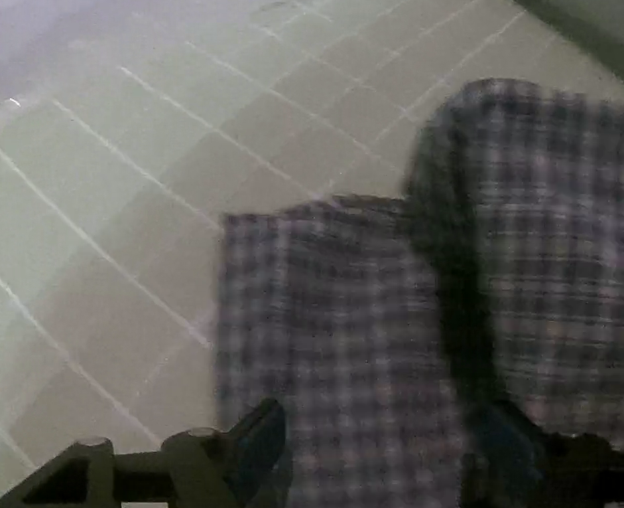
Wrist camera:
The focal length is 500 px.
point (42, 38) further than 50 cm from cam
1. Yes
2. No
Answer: 2
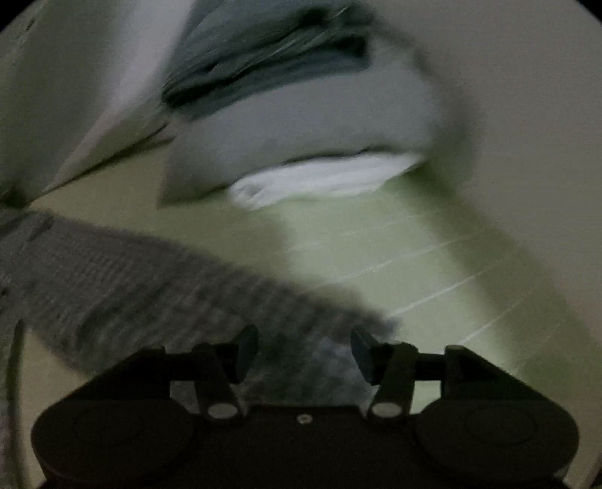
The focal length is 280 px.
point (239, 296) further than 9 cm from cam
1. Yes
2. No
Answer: 1
